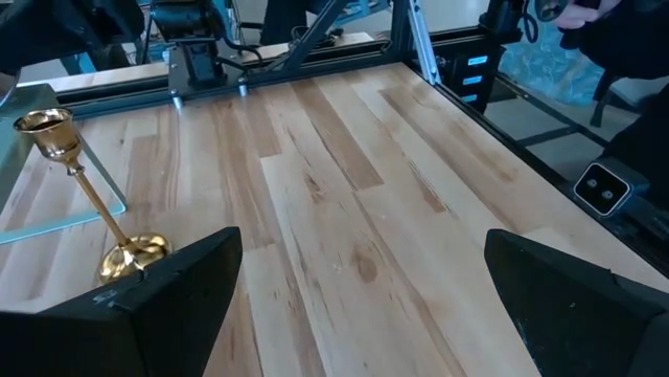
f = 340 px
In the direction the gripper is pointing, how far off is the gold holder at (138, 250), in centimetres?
18.9 centimetres
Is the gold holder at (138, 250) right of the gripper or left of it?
left
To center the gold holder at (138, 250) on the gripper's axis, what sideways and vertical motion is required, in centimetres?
20.2 centimetres left, 10.9 centimetres down
